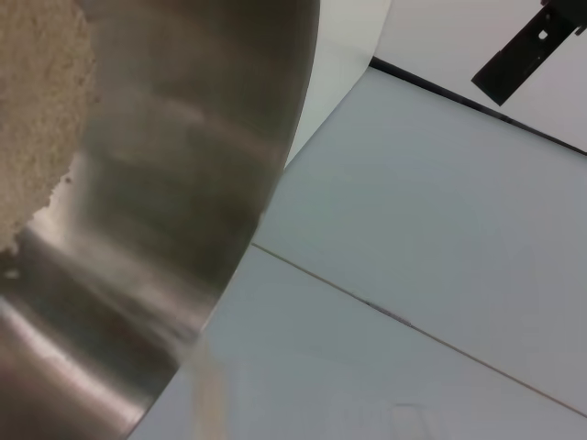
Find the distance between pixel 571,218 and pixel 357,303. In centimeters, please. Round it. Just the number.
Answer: 31
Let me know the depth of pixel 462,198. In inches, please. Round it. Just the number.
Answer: 26
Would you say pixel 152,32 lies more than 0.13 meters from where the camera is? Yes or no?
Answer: Yes.
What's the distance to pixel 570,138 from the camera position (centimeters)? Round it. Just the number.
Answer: 75
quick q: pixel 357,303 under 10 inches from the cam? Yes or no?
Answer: No.
